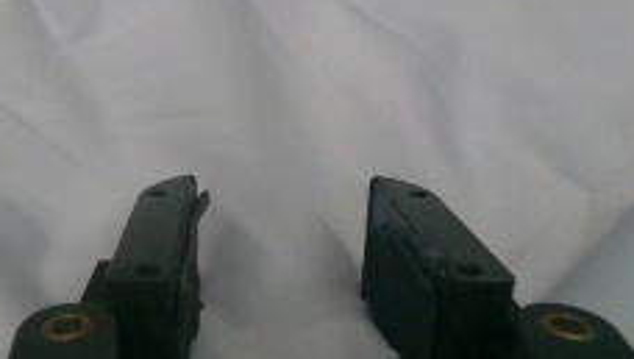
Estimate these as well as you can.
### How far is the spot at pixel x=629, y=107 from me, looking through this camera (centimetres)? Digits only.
17.1

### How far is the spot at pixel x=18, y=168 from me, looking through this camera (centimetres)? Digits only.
14.3

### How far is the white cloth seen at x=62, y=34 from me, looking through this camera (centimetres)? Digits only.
15.9

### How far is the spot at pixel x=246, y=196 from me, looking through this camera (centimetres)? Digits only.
14.6

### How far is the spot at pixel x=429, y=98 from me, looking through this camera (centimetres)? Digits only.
16.5

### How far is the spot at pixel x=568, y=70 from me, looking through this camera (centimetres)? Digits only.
17.7

